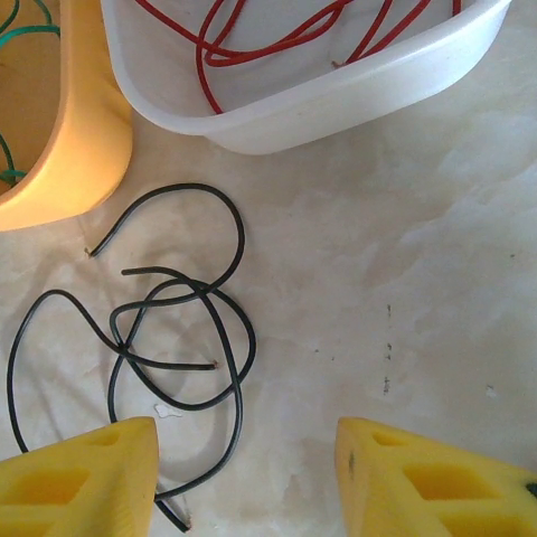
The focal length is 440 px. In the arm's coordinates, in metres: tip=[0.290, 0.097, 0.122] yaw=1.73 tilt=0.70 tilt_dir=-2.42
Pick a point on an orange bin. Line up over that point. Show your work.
Orange bin: at (86, 145)
Spot straight below the gripper: (348, 381)
Error right in the image ≈ -0.108 m
Error up in the image ≈ 0.109 m
Image right, in the arm's axes = (cos(yaw), sin(yaw)) = (cos(1.73), sin(1.73)) = (-0.159, 0.987)
Image up, in the arm's axes = (-sin(yaw), cos(yaw)) = (-0.987, -0.159)
Move = error right · image right + error up · image up = -0.108 · (-0.159, 0.987) + 0.109 · (-0.987, -0.159) = (-0.090, -0.124) m
Goal = tip + move = (0.290, 0.097) + (-0.090, -0.124) = (0.200, -0.027) m
Length of the move = √((-0.090)² + (-0.124)²) = 0.153 m
Lined up already (within 0.02 m)? 0.153 ≥ 0.02, so no
